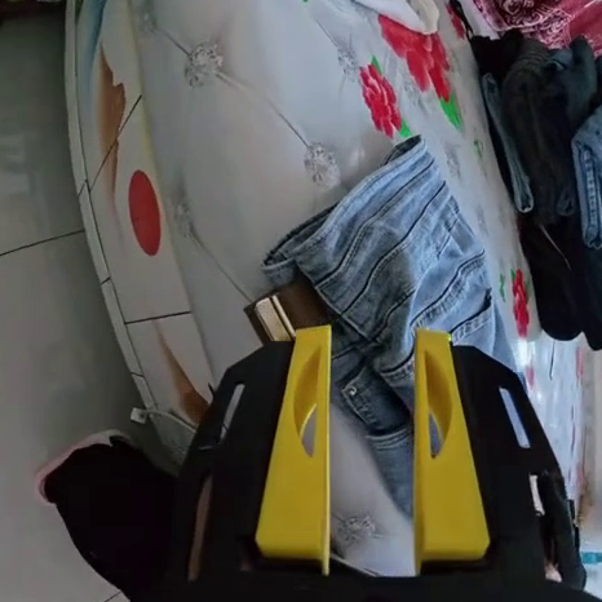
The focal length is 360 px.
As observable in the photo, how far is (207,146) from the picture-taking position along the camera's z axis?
32.7 cm

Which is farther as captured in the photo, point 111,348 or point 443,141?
point 111,348

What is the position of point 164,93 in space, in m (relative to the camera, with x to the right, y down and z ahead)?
(-0.156, -0.221, 0.352)

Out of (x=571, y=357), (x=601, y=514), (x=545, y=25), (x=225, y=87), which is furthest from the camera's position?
(x=601, y=514)

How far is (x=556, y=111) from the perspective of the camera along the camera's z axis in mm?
635

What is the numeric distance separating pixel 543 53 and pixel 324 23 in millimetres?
719

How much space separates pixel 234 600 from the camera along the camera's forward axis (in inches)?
1.87

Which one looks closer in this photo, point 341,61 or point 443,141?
point 341,61

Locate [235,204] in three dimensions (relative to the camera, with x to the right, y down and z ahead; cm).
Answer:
(-6.2, -8.8, 33.0)

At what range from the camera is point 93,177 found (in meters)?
0.679

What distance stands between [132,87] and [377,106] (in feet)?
1.120

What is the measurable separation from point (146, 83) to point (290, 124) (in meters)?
0.209

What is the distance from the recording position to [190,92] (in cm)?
32.1

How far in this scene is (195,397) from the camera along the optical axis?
56.6cm

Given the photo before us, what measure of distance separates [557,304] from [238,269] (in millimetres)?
1086

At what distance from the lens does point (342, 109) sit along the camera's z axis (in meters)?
0.376

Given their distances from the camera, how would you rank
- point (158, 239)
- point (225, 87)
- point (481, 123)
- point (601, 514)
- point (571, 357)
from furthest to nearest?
point (601, 514) > point (571, 357) > point (481, 123) > point (158, 239) > point (225, 87)

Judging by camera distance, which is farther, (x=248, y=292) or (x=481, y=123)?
(x=481, y=123)

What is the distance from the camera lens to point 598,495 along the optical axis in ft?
7.829

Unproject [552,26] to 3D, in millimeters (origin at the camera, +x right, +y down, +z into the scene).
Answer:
(971, -1217, 1033)

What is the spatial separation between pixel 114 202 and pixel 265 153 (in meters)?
0.413

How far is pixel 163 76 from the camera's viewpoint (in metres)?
0.346

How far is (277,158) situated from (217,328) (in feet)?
0.594
